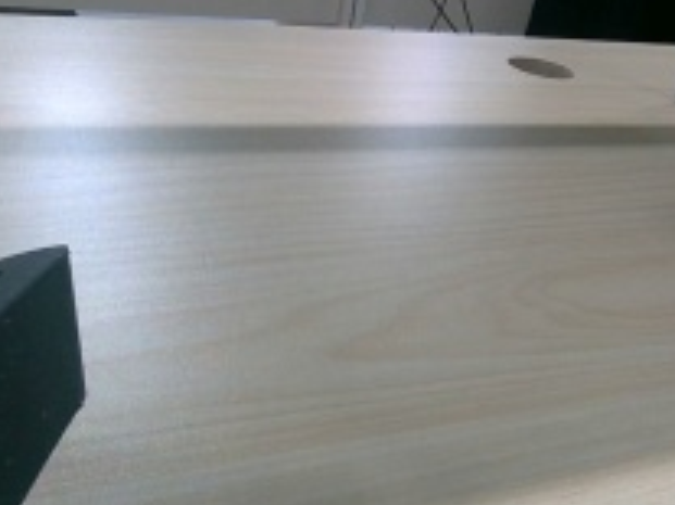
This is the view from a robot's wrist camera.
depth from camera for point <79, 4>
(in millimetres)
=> I'd say 1435 mm.
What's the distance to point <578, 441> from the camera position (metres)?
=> I'd estimate 0.173 m.
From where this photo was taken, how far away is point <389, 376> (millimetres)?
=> Close to 182 mm.
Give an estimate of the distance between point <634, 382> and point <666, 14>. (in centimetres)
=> Somewhere around 139.2 cm.
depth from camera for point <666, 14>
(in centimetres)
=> It's 136.4 cm away.
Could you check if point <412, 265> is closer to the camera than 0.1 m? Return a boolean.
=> false
